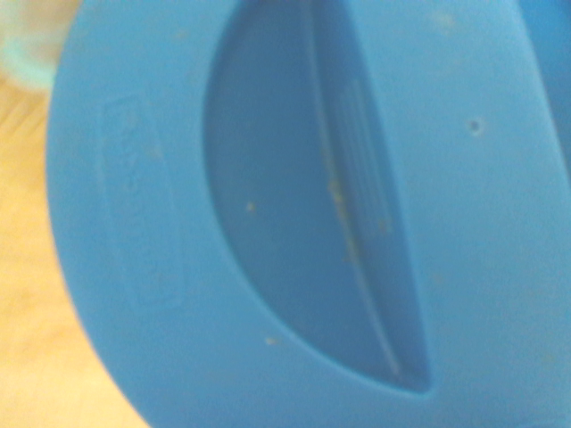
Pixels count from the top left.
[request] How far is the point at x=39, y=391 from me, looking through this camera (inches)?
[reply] 14.2 in
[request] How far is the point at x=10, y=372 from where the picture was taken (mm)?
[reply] 360 mm
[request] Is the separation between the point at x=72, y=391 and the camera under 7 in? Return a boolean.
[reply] false
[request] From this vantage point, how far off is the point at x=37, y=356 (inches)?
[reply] 14.3 in
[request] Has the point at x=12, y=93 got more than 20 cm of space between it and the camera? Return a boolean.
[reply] true
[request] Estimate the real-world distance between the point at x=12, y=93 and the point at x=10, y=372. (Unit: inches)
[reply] 7.7 in
